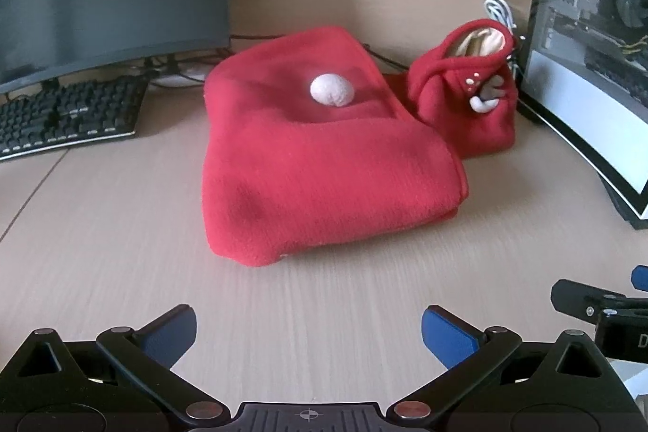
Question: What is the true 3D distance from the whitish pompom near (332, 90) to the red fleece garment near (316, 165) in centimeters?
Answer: 14.0

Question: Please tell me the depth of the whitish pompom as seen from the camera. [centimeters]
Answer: 36.5

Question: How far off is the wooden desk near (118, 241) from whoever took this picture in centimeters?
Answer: 27.8

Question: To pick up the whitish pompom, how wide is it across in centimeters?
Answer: 4.9

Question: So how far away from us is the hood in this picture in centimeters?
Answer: 41.3

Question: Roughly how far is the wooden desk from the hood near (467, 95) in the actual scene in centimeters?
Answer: 44.0

